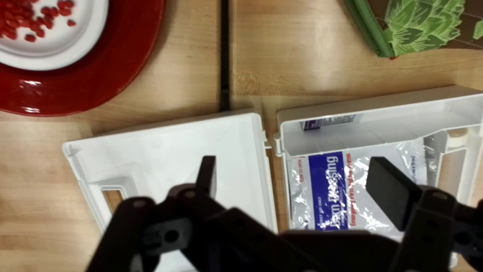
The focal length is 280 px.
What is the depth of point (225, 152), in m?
0.319
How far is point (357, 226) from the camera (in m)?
0.317
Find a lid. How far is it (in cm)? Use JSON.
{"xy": [138, 161], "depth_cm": 31.8}
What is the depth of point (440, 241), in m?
0.082
